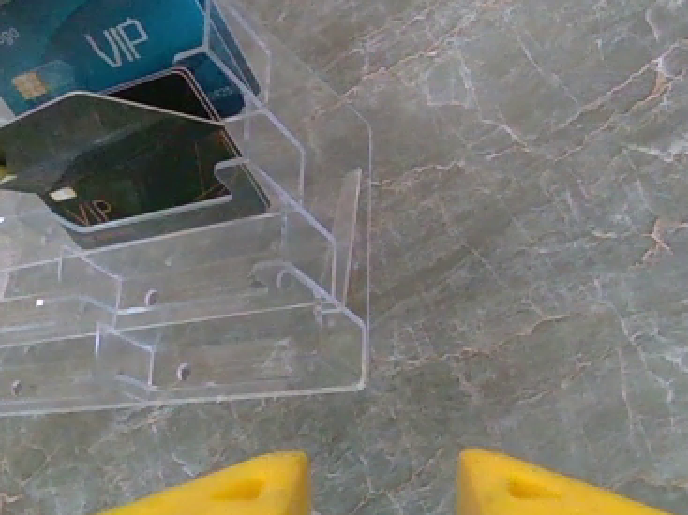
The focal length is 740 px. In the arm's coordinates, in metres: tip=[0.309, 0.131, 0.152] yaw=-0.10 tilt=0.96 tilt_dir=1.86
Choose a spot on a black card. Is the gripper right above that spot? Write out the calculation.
Black card: pixel (150, 190)
Where the gripper would land: (620, 508)
Gap right in the image ≈ -0.123 m
Gap up in the image ≈ 0.096 m
Image right, in the arm's axes = (cos(yaw), sin(yaw)) = (cos(-0.10), sin(-0.10)) = (0.995, -0.100)
Image up, in the arm's axes = (-sin(yaw), cos(yaw)) = (0.100, 0.995)
Move = gap right * image right + gap up * image up = -0.123 * (0.995, -0.100) + 0.096 * (0.100, 0.995) = (-0.113, 0.108) m
Goal = tip + move = (0.309, 0.131) + (-0.113, 0.108) = (0.196, 0.239) m
Length of the move = sqrt((-0.113)^2 + 0.108^2) = 0.156 m
Lined up (within 0.02 m)? 0.156 >= 0.02, so no
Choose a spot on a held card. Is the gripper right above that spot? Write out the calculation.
Held card: pixel (57, 143)
Where the gripper would land: (620, 508)
Gap right in the image ≈ -0.126 m
Gap up in the image ≈ 0.098 m
Image right, in the arm's axes = (cos(yaw), sin(yaw)) = (cos(-0.10), sin(-0.10)) = (0.995, -0.100)
Image up, in the arm's axes = (-sin(yaw), cos(yaw)) = (0.100, 0.995)
Move = gap right * image right + gap up * image up = -0.126 * (0.995, -0.100) + 0.098 * (0.100, 0.995) = (-0.116, 0.110) m
Goal = tip + move = (0.309, 0.131) + (-0.116, 0.110) = (0.193, 0.241) m
Length of the move = sqrt((-0.116)^2 + 0.110^2) = 0.160 m
Lined up (within 0.02 m)? 0.160 >= 0.02, so no
